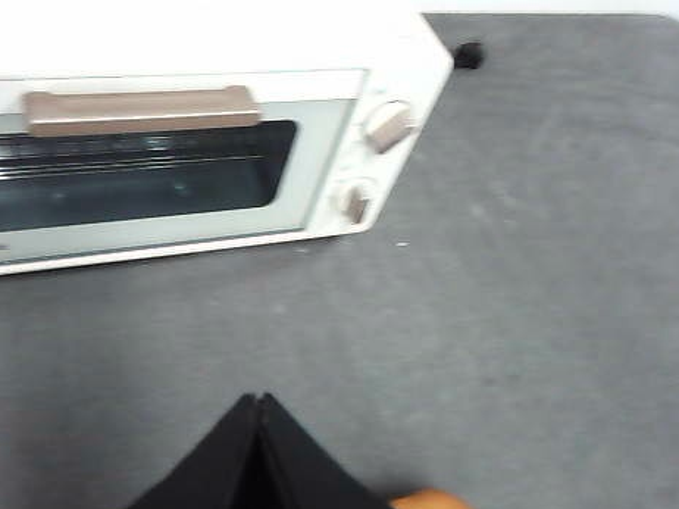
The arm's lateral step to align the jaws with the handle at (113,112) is 81 mm left.
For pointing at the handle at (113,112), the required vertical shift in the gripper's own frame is up.
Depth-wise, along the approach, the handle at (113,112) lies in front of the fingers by 280 mm.
